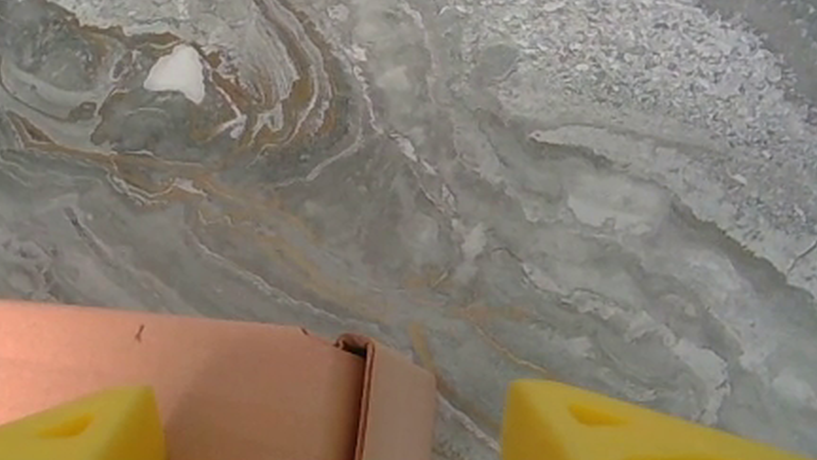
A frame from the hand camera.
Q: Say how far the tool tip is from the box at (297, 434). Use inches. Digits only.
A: 0.2
